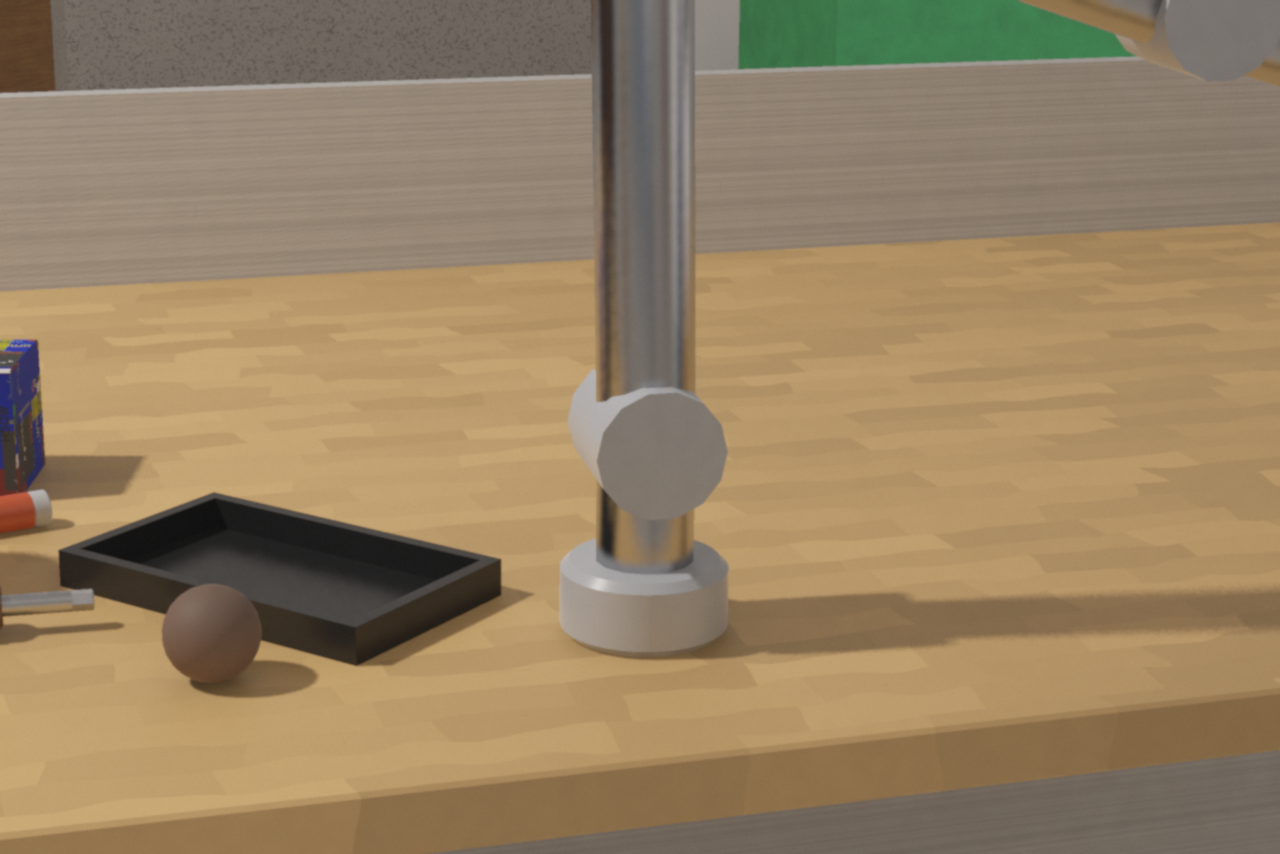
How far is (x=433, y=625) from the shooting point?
3.731ft

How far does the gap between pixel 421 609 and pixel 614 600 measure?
0.094 metres

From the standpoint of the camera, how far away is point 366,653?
43.19 inches

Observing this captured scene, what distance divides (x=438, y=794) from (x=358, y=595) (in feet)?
0.699

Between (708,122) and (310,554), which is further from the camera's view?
(708,122)

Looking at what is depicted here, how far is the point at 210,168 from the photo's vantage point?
1790 millimetres

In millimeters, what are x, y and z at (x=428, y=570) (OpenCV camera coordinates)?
(-102, 69, 1193)

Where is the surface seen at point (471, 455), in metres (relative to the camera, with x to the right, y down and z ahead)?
(-0.096, 0.016, 1.399)

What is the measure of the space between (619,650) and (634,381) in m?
0.122

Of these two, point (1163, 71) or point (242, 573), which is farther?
point (1163, 71)

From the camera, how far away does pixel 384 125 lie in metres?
1.819

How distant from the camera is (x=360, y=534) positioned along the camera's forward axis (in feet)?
3.976

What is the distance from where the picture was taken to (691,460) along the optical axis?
108.7 centimetres

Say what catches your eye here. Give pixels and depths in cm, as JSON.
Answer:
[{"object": "tray", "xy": [288, 573], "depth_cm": 119.8}]

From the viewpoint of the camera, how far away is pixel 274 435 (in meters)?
1.433

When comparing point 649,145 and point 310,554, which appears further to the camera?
point 310,554

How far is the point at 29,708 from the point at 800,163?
3.321 ft

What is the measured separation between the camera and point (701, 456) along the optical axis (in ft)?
3.570
